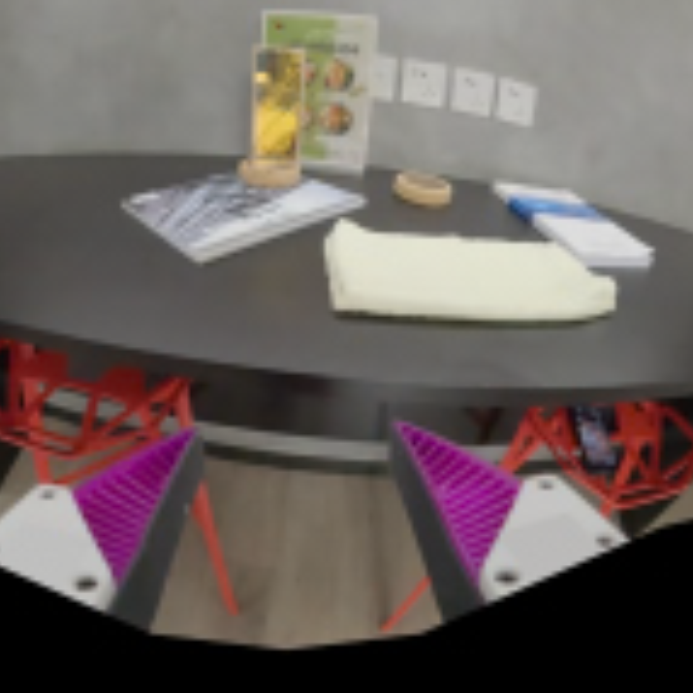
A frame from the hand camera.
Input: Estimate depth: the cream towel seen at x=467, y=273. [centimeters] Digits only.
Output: 47.8
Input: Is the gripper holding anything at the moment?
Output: No, its jaws are open and there is nothing between them.
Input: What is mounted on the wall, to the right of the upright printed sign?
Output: A row of white wall sockets
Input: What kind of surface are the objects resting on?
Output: They are on a dark table with a curved edge, set against a grey wall.
